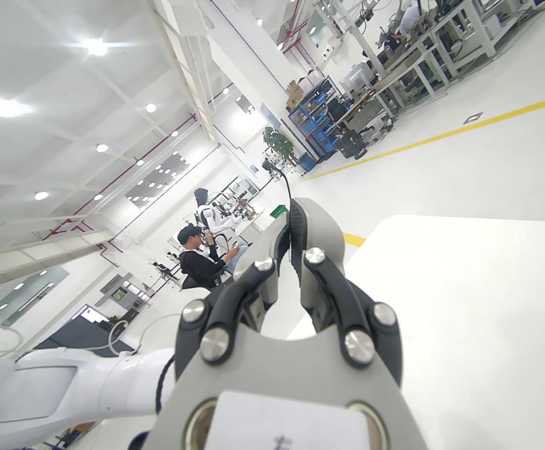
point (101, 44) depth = 3.51 m
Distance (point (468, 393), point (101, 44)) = 5.94 m
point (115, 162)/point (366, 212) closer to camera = point (366, 212)
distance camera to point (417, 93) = 3.33 m
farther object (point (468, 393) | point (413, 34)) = point (413, 34)
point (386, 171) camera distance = 2.30 m
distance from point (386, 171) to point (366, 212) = 0.69 m
